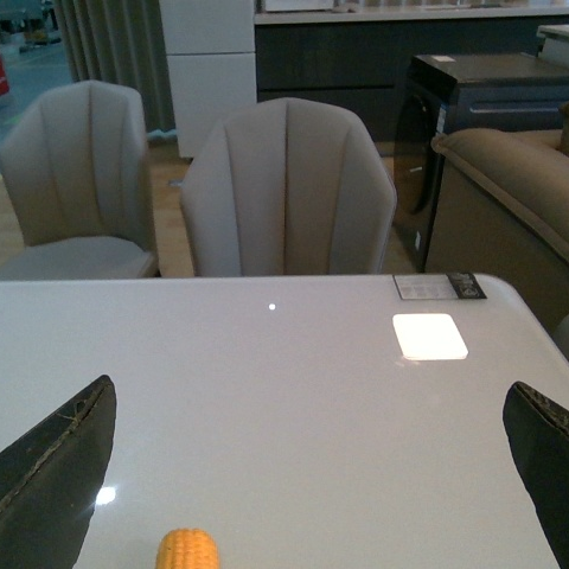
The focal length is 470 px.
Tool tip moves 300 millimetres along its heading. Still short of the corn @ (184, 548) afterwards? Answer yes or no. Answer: no
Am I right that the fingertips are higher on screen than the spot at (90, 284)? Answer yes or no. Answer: no
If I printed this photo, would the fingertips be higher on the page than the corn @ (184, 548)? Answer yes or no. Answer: yes
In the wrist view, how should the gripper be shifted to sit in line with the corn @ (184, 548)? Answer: 76 millimetres left / 287 millimetres down
